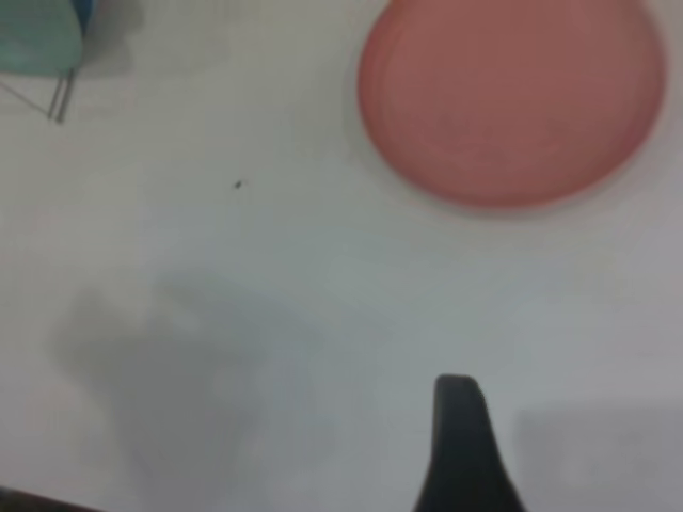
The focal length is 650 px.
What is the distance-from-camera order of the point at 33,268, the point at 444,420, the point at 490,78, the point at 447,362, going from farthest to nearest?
the point at 33,268 > the point at 490,78 > the point at 447,362 > the point at 444,420

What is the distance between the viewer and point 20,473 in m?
0.466

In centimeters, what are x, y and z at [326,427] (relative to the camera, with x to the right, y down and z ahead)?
(-0.6, 10.7, 41.8)

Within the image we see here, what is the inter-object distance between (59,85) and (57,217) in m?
0.121

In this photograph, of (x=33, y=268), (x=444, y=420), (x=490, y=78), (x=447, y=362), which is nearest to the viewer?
(x=444, y=420)

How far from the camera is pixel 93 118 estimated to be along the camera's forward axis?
1.757 feet

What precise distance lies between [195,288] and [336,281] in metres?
0.105

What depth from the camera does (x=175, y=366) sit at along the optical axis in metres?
0.457

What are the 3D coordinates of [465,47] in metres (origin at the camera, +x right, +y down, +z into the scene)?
(0.093, -0.153, 0.467)

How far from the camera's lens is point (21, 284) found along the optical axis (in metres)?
0.508

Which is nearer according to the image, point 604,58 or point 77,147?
point 604,58

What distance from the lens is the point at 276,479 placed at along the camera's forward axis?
41.7cm

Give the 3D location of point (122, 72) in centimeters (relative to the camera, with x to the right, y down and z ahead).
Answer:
(-17.7, -15.7, 54.2)

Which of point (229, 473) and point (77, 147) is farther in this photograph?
point (77, 147)

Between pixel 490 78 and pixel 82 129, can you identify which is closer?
pixel 490 78

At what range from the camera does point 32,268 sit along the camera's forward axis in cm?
50.9

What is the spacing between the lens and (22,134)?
1.801ft

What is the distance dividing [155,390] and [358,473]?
0.154 m

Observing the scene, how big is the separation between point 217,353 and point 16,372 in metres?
0.160

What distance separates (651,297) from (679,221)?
5.2cm

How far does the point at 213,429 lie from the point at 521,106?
0.302 metres

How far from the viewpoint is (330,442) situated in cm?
41.5

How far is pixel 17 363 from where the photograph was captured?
490 millimetres
